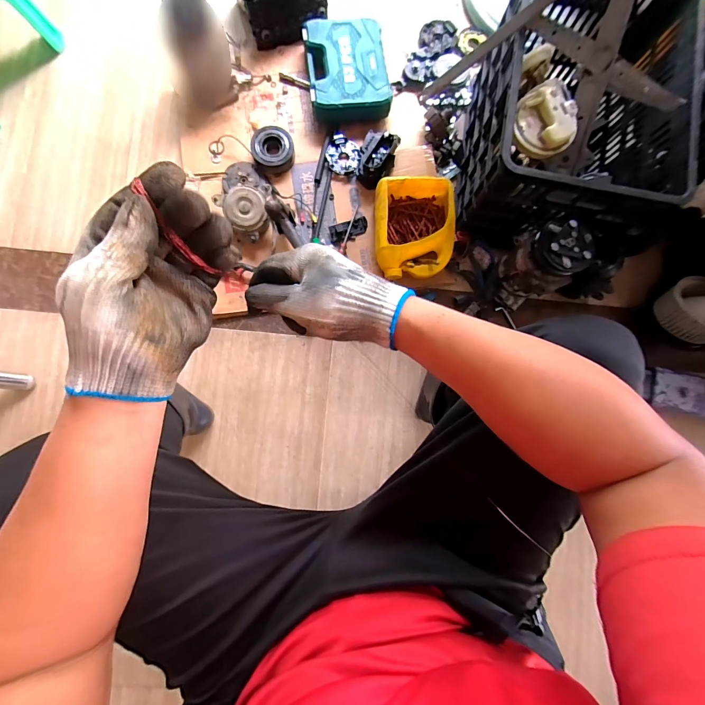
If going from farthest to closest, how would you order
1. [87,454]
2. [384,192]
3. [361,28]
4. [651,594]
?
1. [361,28]
2. [384,192]
3. [87,454]
4. [651,594]

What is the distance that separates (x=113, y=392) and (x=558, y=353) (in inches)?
12.52

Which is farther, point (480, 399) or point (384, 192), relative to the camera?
point (384, 192)

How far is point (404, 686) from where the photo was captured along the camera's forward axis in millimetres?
264

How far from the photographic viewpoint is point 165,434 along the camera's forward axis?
1.595ft

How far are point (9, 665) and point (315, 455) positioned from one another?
0.586 m

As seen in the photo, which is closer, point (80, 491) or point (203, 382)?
point (80, 491)

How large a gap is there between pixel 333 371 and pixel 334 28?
2.811ft

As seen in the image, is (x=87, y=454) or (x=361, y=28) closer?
(x=87, y=454)

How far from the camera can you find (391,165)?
2.552 feet

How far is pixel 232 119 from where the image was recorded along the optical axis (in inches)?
32.52

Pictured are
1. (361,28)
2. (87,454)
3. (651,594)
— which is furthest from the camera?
(361,28)

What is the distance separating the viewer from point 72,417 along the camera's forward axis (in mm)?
211

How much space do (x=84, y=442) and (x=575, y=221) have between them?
31.25 inches

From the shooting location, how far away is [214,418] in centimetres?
76.4

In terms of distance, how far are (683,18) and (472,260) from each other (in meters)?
0.551

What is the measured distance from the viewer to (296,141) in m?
0.835

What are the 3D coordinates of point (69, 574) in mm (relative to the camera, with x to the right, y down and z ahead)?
(-189, 148, 213)

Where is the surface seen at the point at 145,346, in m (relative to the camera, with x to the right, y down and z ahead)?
(-0.137, -0.004, 0.211)

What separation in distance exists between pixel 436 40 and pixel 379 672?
1.276 m

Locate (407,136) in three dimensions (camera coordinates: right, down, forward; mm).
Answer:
(146, -577, 851)

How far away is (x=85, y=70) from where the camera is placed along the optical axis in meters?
0.856

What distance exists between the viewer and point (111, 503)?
22.7 centimetres
